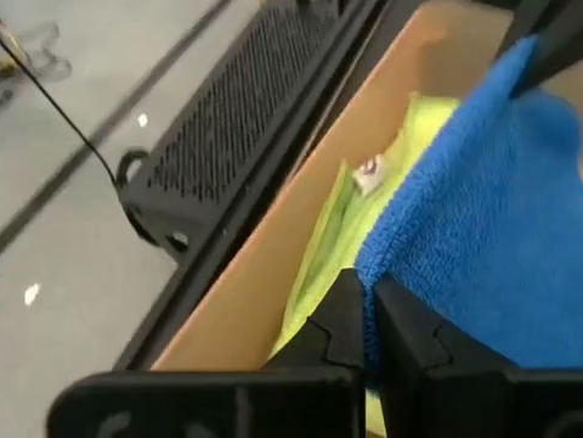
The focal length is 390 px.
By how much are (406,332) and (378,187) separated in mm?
145

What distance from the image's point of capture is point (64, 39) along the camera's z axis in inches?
79.59

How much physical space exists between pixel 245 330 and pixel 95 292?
1333 mm

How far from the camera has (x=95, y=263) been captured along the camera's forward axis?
1379mm

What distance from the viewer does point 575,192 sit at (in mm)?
171

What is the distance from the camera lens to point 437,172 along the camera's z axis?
0.12 m

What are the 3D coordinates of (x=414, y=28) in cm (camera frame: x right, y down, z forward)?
(6.7, -10.3, 20.7)

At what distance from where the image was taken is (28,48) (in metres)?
2.02

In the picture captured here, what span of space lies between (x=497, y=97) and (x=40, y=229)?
1.66 m

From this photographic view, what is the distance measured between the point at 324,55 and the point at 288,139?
8.2cm

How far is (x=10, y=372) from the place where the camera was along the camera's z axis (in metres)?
1.23

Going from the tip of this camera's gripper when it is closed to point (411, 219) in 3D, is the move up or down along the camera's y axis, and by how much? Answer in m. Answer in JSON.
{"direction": "up", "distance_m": 0.020}

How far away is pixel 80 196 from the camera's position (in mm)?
1531

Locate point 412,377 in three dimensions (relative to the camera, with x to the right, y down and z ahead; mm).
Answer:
(20, 26, 62)

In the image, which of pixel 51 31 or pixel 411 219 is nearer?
pixel 411 219

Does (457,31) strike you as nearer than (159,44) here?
Yes

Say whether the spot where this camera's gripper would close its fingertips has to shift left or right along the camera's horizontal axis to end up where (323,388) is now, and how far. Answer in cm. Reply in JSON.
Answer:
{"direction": "left", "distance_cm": 1.8}

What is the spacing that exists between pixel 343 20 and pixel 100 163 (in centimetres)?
151.5

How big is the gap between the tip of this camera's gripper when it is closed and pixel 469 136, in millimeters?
69

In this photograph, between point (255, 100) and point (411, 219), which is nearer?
point (411, 219)

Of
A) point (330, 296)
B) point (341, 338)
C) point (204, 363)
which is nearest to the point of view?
point (341, 338)

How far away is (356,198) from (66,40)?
2305mm

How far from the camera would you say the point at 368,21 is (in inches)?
11.68

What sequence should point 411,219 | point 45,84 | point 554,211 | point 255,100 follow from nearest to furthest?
point 411,219, point 554,211, point 255,100, point 45,84

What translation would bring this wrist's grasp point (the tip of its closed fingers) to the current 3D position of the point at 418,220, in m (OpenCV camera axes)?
(0.019, -0.019, 0.011)

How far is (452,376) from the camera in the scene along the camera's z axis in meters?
0.05

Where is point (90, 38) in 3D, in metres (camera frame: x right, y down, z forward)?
(-0.970, -0.876, 2.003)
